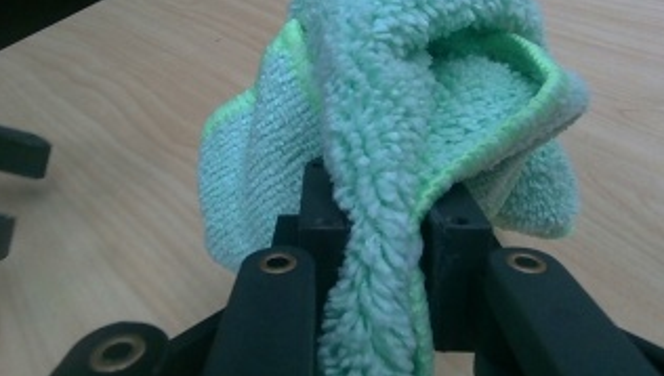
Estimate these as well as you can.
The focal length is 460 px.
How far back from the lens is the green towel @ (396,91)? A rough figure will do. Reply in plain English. 8cm, roughly.
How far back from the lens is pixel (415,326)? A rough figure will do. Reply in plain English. 8cm, roughly.
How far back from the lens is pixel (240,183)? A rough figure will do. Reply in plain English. 13cm, roughly.
